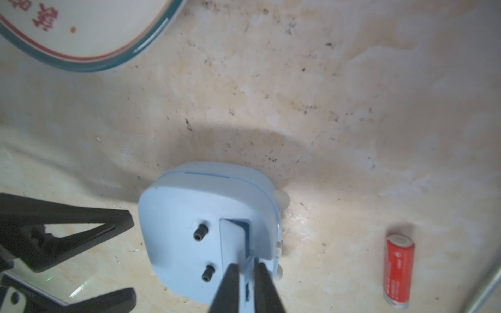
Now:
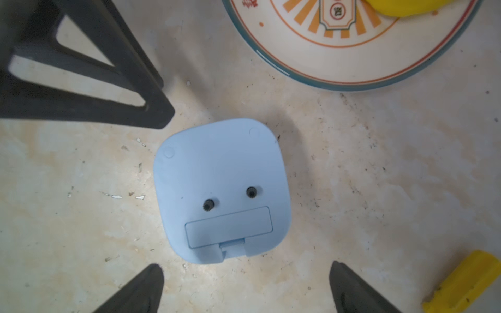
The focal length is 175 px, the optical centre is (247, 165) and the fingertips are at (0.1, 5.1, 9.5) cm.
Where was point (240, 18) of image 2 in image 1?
[58, 55]
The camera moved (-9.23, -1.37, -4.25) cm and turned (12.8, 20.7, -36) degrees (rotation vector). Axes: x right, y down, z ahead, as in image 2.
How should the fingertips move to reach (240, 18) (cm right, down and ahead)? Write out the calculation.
Same point in image 1: (58, 55)
Lens distortion: small
Without the rotation = (58, 55) rotated by (-12.8, -20.7, 36) degrees = (63, -59)
Disparity in x = 63 − 240 = -177 px
Pixels from centre = 63 − 247 = -184 px
Depth = (focal length × move right − pixels from centre × move ahead) ÷ disparity = (175 × (-9.23) − (-184) × (-4.25)) ÷ (-177) = (-1615.25 − 782) ÷ (-177) = -2397.25 ÷ (-177) = 13.5 cm
Right of the camera ≈ -0.5 cm
Down from the camera ≈ -10.6 cm
Offset = (right, down, depth) − fingertips = (-0.5, -10.6, 13.5) − (0.1, 5.1, 9.5) = (-0.6, -15.7, 4.0) cm
Between the fingers? no
